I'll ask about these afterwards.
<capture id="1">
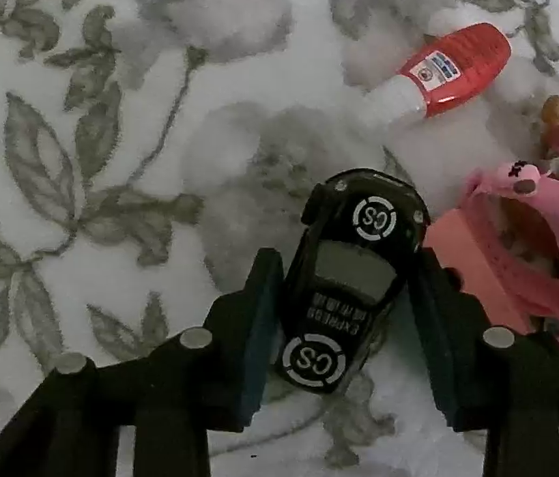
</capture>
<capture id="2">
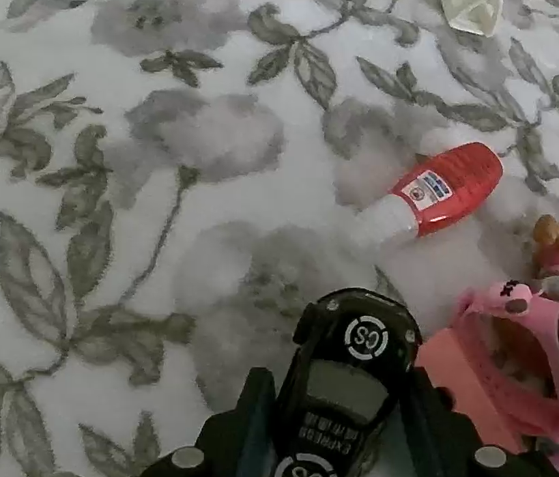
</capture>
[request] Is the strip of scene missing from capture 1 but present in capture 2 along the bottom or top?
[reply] top
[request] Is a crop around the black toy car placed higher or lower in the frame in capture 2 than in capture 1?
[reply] lower
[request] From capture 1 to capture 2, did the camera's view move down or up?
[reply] up
